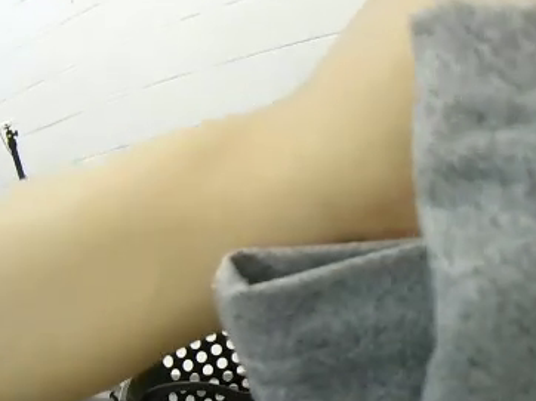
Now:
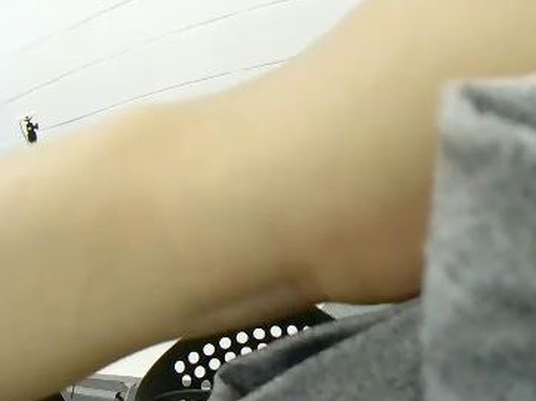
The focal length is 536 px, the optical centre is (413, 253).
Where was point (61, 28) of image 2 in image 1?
[35, 34]
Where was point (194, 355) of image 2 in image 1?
[182, 350]
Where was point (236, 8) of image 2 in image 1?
[207, 4]
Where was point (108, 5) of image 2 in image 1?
[81, 8]
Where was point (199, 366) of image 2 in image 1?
[186, 360]
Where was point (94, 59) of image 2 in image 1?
[69, 63]
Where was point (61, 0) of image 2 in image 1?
[34, 6]
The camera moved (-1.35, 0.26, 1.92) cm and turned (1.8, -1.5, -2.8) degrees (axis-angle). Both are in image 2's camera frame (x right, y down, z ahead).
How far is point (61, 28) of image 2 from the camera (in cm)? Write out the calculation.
In image 1: (35, 34)
Lens distortion: too large to triangulate
Depth by eye ~ 181.1 cm
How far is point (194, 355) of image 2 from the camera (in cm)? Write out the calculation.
In image 1: (182, 350)
Lens distortion: too large to triangulate
Depth by eye ~ 60.6 cm
